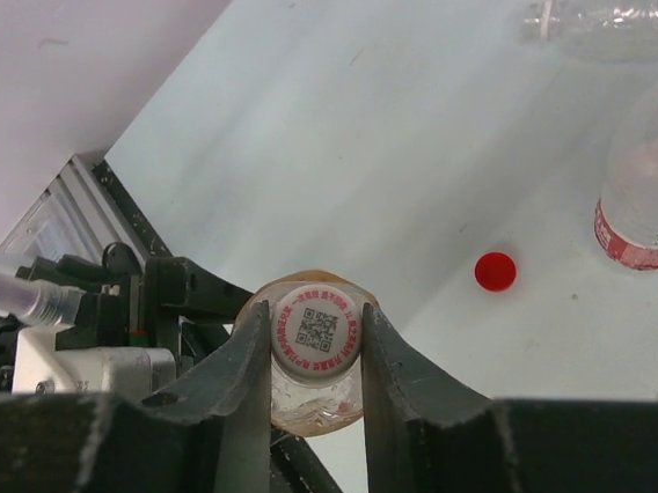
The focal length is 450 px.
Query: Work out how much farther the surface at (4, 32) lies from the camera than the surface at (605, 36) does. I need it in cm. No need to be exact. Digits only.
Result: 15
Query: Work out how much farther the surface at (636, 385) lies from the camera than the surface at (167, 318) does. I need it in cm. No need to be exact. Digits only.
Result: 12
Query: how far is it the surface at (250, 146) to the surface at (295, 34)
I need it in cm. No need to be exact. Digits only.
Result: 15
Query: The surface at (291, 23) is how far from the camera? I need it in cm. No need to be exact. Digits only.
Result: 57
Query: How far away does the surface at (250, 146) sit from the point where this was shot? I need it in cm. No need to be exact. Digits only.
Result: 54
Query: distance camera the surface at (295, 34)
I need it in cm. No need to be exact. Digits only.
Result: 56
